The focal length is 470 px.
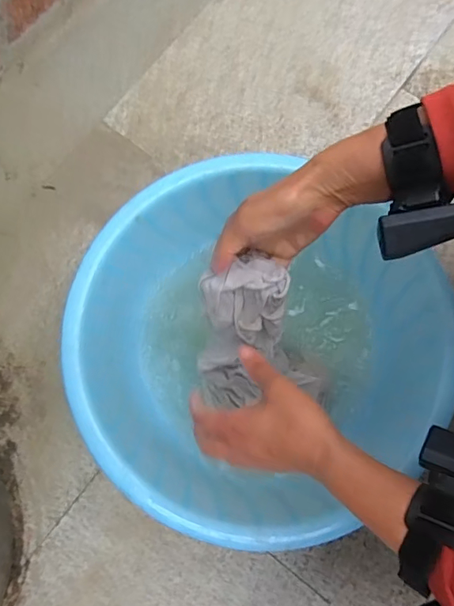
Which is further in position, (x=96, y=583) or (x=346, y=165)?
(x=96, y=583)

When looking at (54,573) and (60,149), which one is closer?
(54,573)

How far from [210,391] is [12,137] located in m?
0.435

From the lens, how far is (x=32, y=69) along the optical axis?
66.7 cm

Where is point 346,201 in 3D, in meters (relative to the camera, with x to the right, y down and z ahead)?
(0.091, -0.078, 0.361)

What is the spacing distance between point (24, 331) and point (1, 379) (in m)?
0.064

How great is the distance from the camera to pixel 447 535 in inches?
10.69

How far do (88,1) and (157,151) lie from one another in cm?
25.5

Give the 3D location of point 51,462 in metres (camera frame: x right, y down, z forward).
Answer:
(-0.206, 0.188, 0.545)

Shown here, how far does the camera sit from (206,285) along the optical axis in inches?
16.18

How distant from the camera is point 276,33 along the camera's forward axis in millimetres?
672

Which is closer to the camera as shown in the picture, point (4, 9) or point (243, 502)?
point (243, 502)

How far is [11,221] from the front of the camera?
614 mm

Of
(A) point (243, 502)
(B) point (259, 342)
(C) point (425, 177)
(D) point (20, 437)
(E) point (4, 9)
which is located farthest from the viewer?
(E) point (4, 9)

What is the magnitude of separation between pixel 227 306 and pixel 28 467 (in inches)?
12.76

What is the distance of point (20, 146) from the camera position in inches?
25.03

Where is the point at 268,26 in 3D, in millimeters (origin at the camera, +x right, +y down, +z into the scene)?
(59, -390, 675)

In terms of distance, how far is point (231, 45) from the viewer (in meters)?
0.672

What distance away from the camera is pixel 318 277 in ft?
1.840

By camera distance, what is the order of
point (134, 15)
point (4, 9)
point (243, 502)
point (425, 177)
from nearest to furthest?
1. point (425, 177)
2. point (243, 502)
3. point (4, 9)
4. point (134, 15)

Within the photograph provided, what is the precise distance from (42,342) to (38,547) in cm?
23.5

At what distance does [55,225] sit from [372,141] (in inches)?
17.00

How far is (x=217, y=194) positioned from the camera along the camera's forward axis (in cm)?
50.7
